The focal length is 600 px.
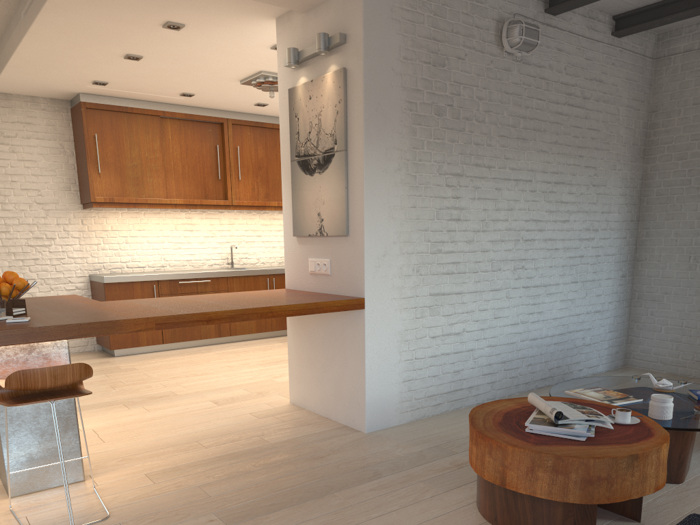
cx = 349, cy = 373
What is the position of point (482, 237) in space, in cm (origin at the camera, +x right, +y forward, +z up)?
(98, 441, 101)

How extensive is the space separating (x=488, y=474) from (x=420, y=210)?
81.4 inches

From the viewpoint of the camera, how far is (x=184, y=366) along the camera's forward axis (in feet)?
20.5

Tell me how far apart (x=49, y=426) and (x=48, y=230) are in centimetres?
436

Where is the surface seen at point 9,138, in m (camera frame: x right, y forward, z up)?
(-3.60, 6.30, 2.49)

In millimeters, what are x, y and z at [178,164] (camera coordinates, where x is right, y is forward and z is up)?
(-2018, 7022, 2465)

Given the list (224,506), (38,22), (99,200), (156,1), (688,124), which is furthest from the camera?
(99,200)

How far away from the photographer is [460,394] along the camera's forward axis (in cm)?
456

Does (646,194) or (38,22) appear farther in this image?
(646,194)

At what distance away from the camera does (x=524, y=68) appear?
4371 mm

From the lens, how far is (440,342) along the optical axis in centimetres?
434

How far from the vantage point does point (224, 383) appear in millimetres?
5484

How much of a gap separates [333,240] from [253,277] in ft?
12.4

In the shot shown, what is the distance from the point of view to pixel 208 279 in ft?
23.8

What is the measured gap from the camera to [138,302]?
12.3 feet

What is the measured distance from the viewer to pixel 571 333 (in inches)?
209

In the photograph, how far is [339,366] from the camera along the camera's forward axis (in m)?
4.19

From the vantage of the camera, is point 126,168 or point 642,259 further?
point 126,168

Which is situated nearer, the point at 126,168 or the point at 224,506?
the point at 224,506

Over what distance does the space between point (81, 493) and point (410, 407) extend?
86.6 inches

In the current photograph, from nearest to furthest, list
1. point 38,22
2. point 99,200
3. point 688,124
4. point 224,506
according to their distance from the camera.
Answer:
point 224,506, point 38,22, point 688,124, point 99,200

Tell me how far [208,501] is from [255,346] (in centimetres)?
443

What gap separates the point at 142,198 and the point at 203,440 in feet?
13.0
